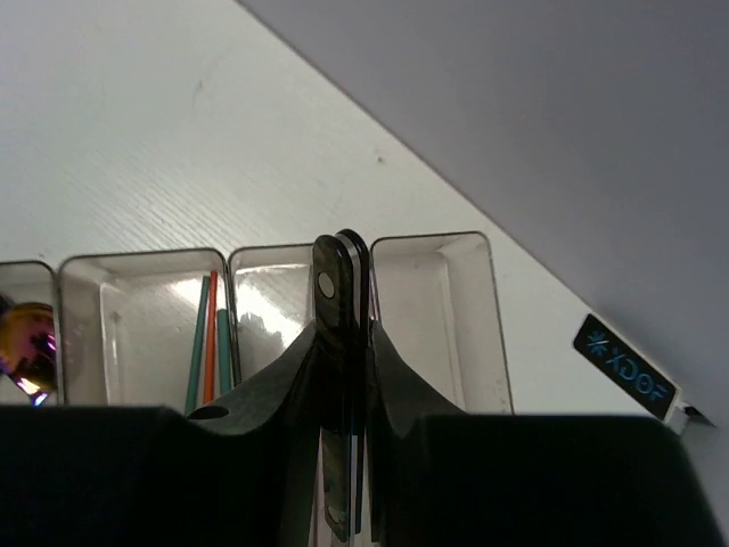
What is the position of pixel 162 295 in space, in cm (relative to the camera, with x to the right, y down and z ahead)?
(-12.6, 1.0, 27.7)

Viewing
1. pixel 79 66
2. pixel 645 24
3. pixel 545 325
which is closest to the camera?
pixel 645 24

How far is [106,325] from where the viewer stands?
266 millimetres

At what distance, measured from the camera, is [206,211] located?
0.290 metres

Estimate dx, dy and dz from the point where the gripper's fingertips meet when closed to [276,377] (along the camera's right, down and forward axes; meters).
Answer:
(-0.012, 0.004, -0.056)

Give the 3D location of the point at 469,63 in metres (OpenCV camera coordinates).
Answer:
(0.057, -0.119, 0.243)

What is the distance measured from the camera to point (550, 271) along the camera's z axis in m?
0.358

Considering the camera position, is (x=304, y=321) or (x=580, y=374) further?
(x=580, y=374)

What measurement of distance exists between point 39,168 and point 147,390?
0.490 feet

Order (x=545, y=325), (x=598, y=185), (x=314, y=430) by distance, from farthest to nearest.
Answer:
(x=545, y=325) > (x=598, y=185) > (x=314, y=430)

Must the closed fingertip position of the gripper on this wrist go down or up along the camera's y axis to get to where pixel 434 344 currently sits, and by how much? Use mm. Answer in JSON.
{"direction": "down", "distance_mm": 30}

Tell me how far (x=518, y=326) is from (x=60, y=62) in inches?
14.23

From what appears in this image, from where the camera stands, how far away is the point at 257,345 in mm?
288

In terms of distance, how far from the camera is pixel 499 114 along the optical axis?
260mm

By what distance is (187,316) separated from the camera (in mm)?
279

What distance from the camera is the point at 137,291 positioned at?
273mm

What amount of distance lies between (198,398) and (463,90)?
0.804 ft

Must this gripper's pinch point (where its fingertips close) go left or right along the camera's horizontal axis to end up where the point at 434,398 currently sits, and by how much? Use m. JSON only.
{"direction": "right", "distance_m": 0.019}

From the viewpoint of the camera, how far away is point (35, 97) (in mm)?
271

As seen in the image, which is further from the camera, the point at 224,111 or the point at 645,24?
the point at 224,111

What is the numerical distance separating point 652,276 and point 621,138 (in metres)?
0.115

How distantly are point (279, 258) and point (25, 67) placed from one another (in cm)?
19.3

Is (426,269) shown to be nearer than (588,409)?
Yes

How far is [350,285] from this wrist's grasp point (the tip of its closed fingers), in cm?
3.9

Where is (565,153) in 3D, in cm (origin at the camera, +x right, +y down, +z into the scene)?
(11.5, -7.3, 25.4)

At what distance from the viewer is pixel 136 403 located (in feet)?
0.871

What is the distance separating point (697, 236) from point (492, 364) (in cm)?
13.7
